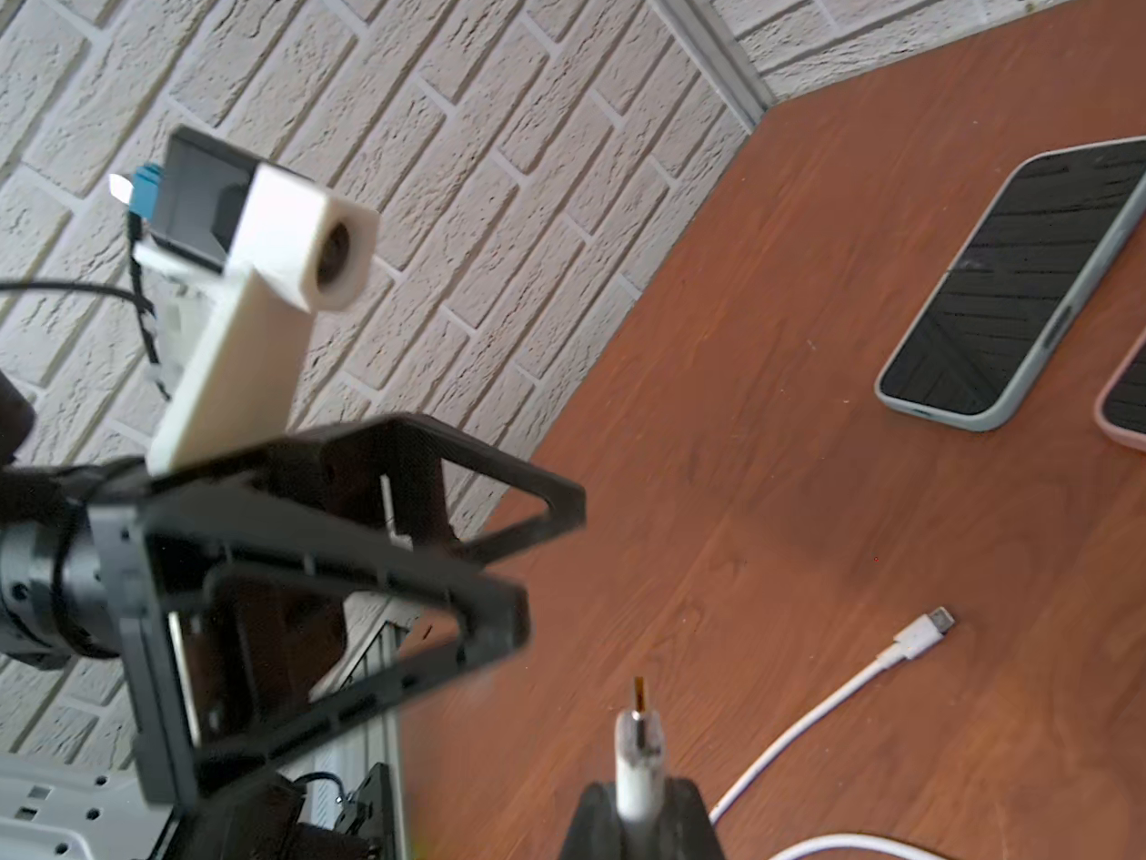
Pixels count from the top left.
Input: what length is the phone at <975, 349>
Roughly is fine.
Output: 16 cm
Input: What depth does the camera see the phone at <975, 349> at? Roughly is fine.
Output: 30 cm
